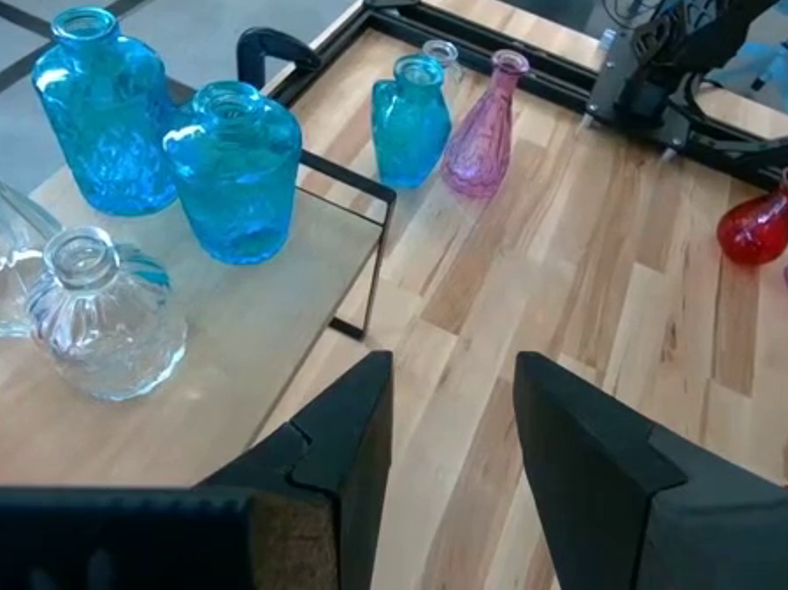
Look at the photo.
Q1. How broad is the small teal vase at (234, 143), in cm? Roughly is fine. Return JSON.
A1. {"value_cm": 6}

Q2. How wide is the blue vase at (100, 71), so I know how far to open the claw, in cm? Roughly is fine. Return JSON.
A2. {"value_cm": 6}

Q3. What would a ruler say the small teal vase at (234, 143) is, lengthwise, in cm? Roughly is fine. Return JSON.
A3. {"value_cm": 10}

